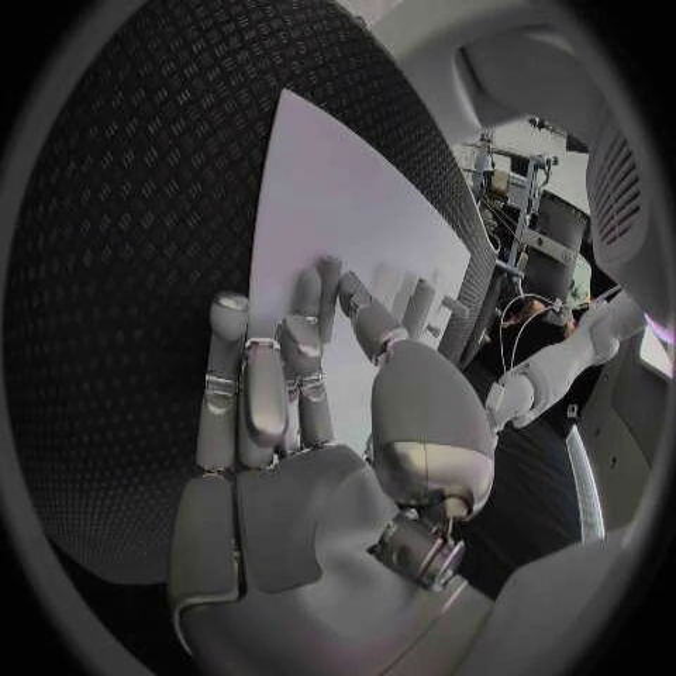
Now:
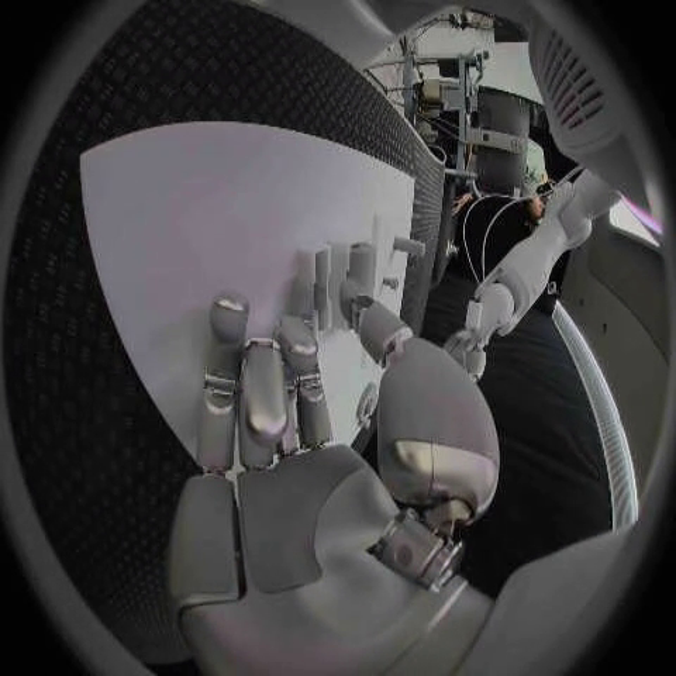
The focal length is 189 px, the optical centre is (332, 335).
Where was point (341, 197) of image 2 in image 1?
[418, 240]
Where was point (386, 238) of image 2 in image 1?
[439, 291]
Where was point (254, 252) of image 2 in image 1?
[357, 242]
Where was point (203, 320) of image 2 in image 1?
[311, 264]
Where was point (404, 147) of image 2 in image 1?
[466, 219]
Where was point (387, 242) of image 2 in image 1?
[439, 295]
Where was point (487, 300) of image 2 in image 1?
[510, 388]
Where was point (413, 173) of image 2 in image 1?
[469, 249]
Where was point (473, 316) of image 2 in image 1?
[495, 396]
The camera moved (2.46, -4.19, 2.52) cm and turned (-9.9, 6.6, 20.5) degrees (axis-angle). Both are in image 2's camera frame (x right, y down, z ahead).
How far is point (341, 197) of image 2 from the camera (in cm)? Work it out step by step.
Match in image 1: (418, 240)
Lens distortion: too large to triangulate
Depth: about 14.3 cm
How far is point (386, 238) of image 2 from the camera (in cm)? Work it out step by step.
Match in image 1: (439, 291)
Lens distortion: too large to triangulate
Depth: about 22.6 cm
